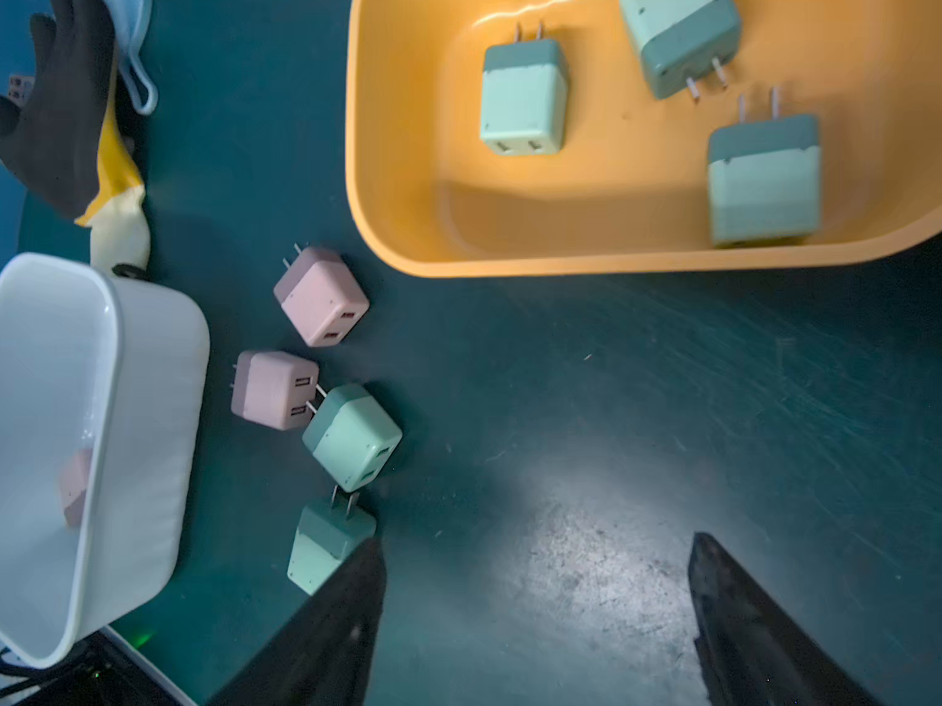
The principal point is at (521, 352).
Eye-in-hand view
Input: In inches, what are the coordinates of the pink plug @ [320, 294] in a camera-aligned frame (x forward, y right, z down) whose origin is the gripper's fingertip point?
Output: 6.2, -5.1, -2.9
